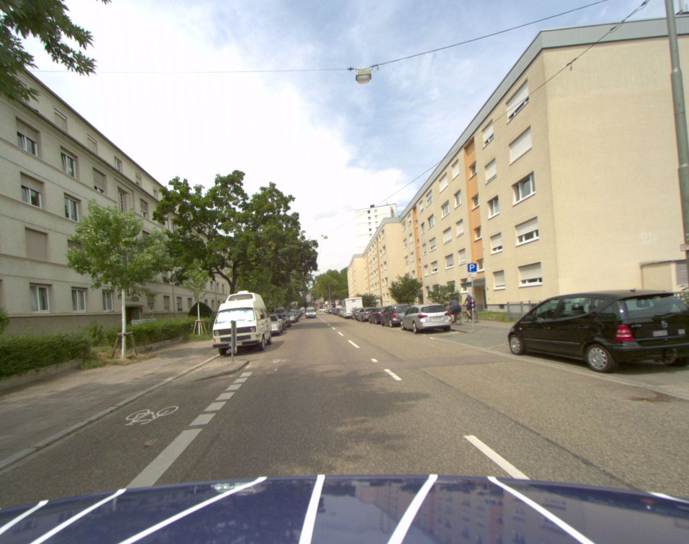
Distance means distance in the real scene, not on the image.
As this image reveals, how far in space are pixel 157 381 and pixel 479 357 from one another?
29.5 ft

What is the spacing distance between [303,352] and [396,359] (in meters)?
4.28

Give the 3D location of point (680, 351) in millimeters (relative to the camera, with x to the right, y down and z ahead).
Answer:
(5796, 1404, 6083)

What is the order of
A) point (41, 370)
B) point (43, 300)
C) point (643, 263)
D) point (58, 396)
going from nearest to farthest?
point (58, 396) < point (41, 370) < point (43, 300) < point (643, 263)

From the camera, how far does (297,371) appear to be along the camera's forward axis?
876 centimetres

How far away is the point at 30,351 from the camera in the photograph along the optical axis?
8.49 metres

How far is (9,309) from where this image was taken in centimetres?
1525

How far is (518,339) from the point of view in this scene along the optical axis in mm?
9072

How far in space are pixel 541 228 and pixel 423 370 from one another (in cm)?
1690

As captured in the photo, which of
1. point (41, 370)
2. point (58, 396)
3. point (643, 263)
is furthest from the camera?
point (643, 263)

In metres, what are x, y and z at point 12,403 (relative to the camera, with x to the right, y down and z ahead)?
(-7.60, 2.97, 6.76)

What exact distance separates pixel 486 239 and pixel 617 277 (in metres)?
9.59

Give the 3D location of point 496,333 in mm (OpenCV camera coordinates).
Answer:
(6327, 2642, 14227)

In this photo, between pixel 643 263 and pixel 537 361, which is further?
pixel 643 263

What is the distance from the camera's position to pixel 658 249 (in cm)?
1979

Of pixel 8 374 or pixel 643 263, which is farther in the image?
pixel 643 263

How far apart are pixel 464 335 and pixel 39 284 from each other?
22.6 m

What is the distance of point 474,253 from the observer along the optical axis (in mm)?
30489

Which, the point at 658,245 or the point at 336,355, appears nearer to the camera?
the point at 336,355

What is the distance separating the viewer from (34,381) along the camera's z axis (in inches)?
332

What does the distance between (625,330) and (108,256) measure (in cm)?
1410

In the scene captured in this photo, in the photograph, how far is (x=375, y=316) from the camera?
2823 centimetres

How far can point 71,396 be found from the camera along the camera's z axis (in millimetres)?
7113
